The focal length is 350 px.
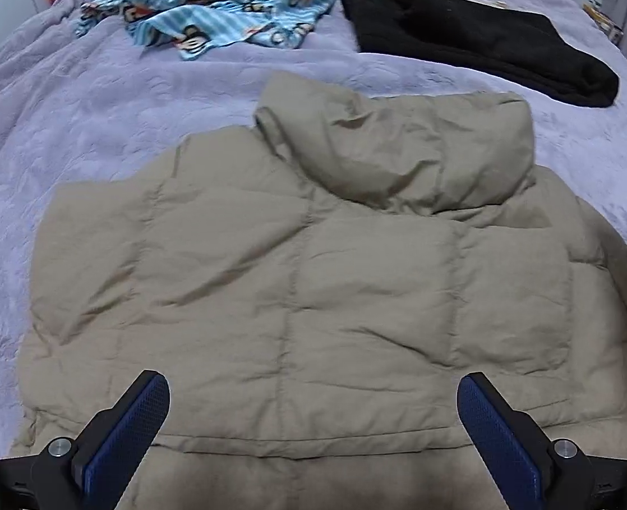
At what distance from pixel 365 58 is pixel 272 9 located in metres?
0.174

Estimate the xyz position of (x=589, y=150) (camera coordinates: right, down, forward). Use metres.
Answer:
(0.354, -0.141, 0.327)

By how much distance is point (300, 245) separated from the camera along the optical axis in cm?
21.0

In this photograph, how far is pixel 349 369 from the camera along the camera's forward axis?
171mm

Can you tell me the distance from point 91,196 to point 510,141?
0.313 metres

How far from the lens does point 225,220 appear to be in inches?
8.11

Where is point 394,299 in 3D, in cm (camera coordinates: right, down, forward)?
(4.5, 2.5, 18.9)

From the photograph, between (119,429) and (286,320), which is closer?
(119,429)

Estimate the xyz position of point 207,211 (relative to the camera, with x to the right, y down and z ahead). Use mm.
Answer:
(-66, -27, 208)

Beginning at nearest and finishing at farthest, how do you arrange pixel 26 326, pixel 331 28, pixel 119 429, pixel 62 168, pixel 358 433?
pixel 119 429, pixel 358 433, pixel 26 326, pixel 62 168, pixel 331 28

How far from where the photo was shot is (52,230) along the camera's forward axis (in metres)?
0.190

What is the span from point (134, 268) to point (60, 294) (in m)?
0.057

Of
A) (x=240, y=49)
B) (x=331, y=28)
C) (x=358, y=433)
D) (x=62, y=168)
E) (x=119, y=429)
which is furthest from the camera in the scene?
(x=331, y=28)

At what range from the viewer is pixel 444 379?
0.180 m

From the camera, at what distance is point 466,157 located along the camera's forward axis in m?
0.234

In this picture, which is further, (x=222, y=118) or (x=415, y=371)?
(x=222, y=118)

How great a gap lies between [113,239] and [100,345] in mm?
67

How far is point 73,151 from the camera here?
0.980 ft

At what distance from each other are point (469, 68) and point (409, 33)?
0.313 feet

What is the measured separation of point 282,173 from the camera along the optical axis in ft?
0.796

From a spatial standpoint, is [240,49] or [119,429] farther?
[240,49]

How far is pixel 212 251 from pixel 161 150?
15.7cm

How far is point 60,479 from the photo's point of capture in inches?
1.87
